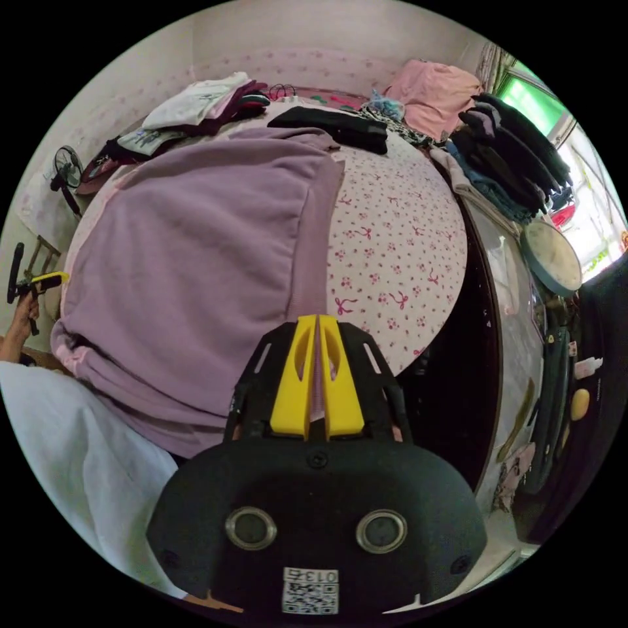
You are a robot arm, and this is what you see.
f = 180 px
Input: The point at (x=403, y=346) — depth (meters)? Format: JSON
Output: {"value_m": 0.225}
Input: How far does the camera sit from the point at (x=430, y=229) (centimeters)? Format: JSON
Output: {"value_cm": 29.4}
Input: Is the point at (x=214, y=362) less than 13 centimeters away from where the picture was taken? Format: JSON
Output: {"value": false}
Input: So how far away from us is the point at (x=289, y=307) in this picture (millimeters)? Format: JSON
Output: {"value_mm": 204}
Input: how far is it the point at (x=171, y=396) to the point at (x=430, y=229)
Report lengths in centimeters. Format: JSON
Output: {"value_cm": 49.4}
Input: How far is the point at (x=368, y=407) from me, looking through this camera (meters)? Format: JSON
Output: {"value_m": 0.065}
